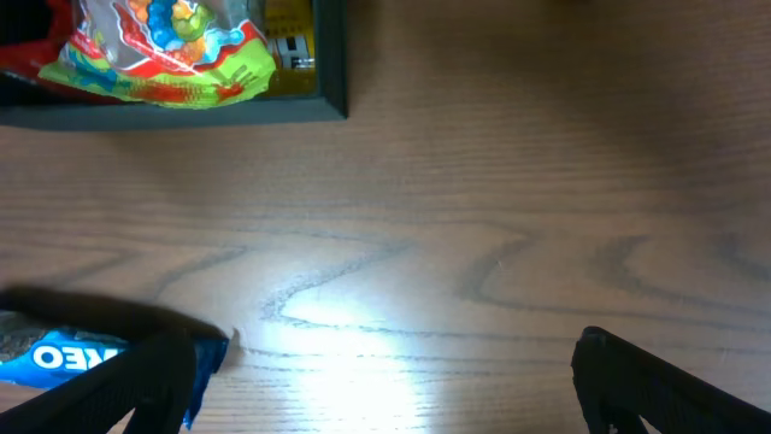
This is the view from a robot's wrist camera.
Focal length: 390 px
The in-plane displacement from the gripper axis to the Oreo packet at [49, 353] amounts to 0.214 m to the left and 0.113 m down.
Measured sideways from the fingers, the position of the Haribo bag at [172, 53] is 0.092 m to the left.
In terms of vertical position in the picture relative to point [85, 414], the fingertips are further up.
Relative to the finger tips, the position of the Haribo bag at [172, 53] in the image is higher.
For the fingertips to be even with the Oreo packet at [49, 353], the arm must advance 0.116 m.
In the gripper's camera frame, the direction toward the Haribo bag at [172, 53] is up.
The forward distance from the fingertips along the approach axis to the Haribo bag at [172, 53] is 0.110 m.
